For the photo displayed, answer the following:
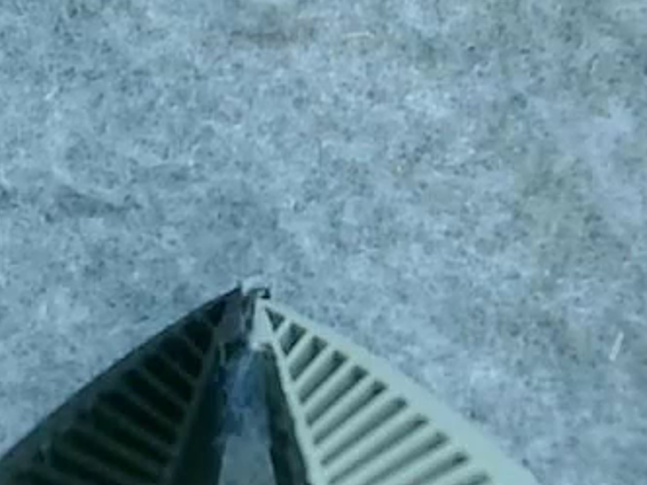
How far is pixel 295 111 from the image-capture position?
13.4 centimetres

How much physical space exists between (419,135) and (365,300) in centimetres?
2.6

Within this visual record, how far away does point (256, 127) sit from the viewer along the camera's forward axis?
0.134m

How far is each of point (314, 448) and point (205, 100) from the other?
6.0cm

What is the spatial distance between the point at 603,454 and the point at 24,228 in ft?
0.307

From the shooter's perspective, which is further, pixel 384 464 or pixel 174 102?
pixel 174 102

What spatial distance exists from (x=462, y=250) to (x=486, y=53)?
0.097 feet

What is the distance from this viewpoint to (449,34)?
131 mm

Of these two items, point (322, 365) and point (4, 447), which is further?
point (4, 447)

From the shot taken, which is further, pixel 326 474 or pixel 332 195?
pixel 332 195

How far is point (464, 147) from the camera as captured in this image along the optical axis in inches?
5.18

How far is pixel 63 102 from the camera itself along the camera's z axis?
0.137 metres

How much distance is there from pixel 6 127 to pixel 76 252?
0.023 m

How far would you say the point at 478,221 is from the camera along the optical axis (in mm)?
132

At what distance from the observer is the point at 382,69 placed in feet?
0.434

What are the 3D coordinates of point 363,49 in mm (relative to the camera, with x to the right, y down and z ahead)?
(6, -29, 132)

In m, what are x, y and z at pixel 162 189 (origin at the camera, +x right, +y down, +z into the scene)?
(-0.025, -0.008, 0.136)

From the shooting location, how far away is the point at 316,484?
0.307ft

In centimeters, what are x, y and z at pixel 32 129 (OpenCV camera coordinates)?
(-4.6, -1.8, 13.8)

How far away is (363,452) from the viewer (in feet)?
0.319

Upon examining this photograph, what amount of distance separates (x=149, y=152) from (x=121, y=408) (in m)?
0.046
